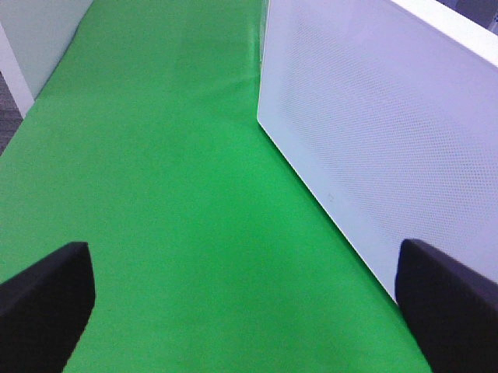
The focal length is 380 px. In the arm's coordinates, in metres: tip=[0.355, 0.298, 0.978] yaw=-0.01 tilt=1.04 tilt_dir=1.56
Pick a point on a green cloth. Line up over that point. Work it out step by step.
Green cloth: at (141, 157)
Going straight down, the gripper lands: below the image
Error right in the image ≈ -0.129 m
Error up in the image ≈ 0.273 m
Image right, in the arm's axes = (cos(yaw), sin(yaw)) = (cos(-0.01), sin(-0.01)) = (1.000, -0.010)
Image up, in the arm's axes = (-sin(yaw), cos(yaw)) = (0.010, 1.000)
Move = error right × image right + error up × image up = -0.129 × (1.000, -0.010) + 0.273 × (0.010, 1.000) = (-0.126, 0.274) m
Target = tip + move = (0.355, 0.298) + (-0.126, 0.274) = (0.229, 0.572) m
Distance to move = √((-0.126)² + 0.274²) = 0.302 m
Lined up to begin with (within 0.02 m)? 0.302 ≥ 0.02, so no
